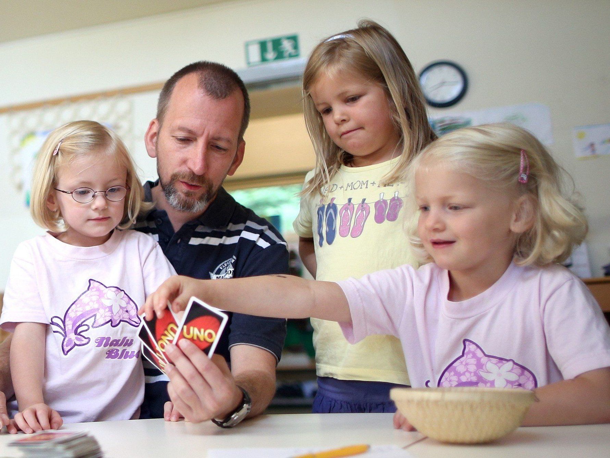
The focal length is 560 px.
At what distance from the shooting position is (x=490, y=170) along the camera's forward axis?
3.87ft

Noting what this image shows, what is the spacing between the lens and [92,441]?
81 centimetres

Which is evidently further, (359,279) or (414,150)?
(414,150)

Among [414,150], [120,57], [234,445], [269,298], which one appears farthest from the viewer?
[120,57]

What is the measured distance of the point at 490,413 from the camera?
799 millimetres

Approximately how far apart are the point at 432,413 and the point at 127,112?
3738 mm

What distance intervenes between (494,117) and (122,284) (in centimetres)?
273

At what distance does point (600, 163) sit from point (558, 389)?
9.03 feet

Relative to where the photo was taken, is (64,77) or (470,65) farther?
(64,77)

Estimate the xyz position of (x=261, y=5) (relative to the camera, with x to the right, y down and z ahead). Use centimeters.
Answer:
(-30, -152, 384)

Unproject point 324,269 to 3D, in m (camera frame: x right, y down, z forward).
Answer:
(0.05, 0.11, 1.56)

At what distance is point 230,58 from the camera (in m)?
3.90

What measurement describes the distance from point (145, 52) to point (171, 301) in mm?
3464

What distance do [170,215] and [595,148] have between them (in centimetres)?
270

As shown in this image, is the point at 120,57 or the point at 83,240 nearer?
the point at 83,240

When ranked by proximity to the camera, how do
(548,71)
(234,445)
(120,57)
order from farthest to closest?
(120,57)
(548,71)
(234,445)

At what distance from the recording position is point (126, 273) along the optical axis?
58.8 inches

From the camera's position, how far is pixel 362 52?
154 cm

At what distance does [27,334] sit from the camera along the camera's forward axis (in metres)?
1.37

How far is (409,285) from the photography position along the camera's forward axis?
129 centimetres

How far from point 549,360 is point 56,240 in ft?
4.08

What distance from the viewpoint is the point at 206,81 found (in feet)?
5.69

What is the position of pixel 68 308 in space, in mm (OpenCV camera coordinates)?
(-599, 201, 1427)
